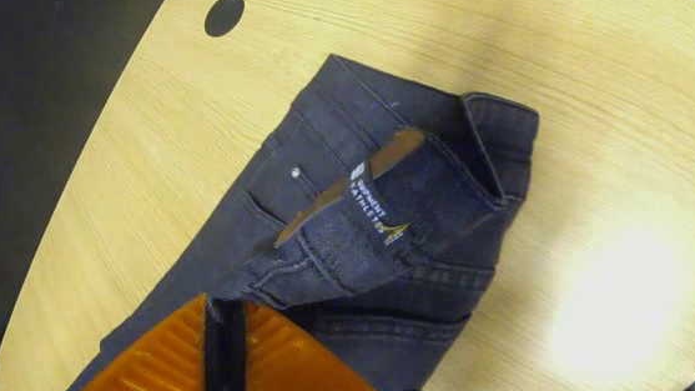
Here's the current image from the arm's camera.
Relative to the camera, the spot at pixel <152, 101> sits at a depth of 38.2 centimetres.
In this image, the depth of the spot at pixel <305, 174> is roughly 27.8 centimetres.
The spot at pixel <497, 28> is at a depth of 23.2 centimetres.
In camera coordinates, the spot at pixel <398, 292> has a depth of 20.6 centimetres.
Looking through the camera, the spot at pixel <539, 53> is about 21.8 centimetres away.
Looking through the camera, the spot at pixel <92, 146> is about 41.7 centimetres away.
